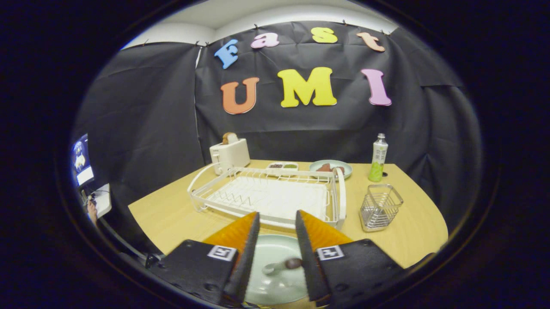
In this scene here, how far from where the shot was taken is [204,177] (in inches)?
24.86

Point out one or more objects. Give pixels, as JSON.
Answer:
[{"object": "spoon", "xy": [281, 266]}, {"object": "plate", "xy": [275, 285]}]

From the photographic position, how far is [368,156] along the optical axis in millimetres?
741

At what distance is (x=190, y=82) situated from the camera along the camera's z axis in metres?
0.843

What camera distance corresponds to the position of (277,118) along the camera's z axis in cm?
86.6

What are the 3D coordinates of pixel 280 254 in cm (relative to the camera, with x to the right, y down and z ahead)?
(0.3, 22.5, 21.4)

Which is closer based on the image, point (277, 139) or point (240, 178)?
point (240, 178)

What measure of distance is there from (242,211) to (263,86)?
0.882 metres

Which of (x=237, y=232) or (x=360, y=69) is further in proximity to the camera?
(x=360, y=69)

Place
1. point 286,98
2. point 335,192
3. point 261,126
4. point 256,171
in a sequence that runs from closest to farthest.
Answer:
point 335,192 < point 256,171 < point 286,98 < point 261,126

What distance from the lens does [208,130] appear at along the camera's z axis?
101.4 cm

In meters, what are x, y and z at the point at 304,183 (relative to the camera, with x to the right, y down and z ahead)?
(0.095, 0.107, 0.504)

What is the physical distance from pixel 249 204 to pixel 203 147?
3.038ft

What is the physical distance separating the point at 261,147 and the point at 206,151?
52.1 cm

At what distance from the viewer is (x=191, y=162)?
3.336 feet

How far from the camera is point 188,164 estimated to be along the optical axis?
99.1 centimetres

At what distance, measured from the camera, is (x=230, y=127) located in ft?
3.236

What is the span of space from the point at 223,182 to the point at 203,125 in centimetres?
74.6
